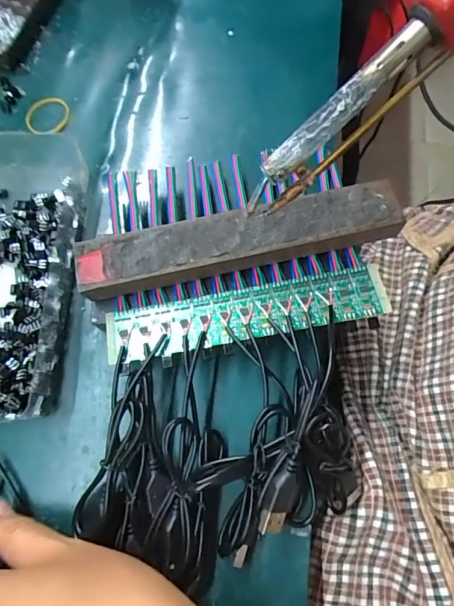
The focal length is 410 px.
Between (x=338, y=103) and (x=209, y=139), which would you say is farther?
(x=209, y=139)

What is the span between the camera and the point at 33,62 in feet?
1.066

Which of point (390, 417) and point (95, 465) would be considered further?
point (390, 417)

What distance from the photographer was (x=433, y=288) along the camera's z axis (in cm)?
31.1

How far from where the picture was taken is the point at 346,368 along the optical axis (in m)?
0.317

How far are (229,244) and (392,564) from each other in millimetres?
217

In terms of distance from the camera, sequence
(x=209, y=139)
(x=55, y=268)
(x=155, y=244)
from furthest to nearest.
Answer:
(x=209, y=139), (x=55, y=268), (x=155, y=244)

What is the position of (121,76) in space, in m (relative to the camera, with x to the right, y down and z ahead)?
(-0.082, -0.176, 0.316)

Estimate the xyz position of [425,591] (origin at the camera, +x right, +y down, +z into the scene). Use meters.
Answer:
(0.118, 0.172, 0.243)

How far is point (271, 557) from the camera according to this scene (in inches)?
8.63

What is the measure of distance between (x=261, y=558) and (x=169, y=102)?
30.7 cm

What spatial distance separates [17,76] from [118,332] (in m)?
0.234

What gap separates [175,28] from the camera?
0.325m

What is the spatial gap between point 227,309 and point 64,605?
154mm

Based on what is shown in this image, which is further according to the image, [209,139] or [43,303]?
[209,139]

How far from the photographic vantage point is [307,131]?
0.182 m

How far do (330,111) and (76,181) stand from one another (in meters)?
0.186

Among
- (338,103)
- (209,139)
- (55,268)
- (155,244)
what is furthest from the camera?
(209,139)

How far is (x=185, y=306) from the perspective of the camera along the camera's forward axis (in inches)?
9.60

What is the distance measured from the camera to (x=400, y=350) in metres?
0.297

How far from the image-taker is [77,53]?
0.327 metres

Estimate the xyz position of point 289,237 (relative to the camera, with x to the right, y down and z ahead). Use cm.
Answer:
(3.6, -3.7, 23.3)

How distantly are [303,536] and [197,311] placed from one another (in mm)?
136
